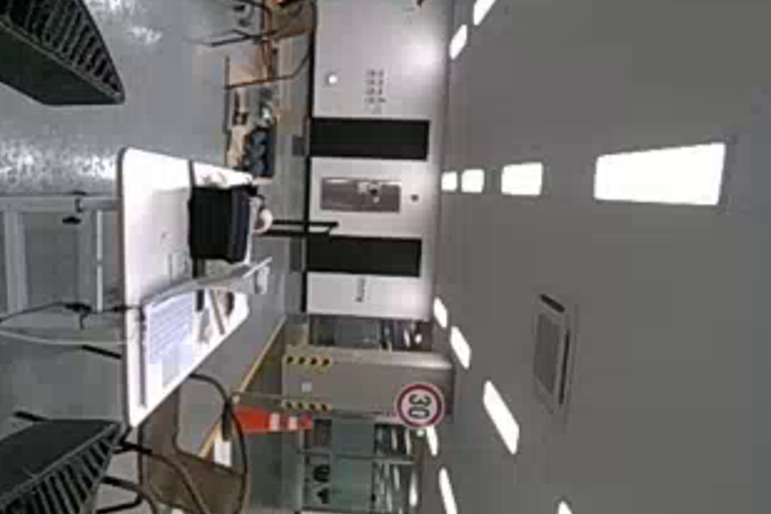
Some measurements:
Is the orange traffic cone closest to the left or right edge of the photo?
Left
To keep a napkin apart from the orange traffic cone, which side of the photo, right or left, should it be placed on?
Right
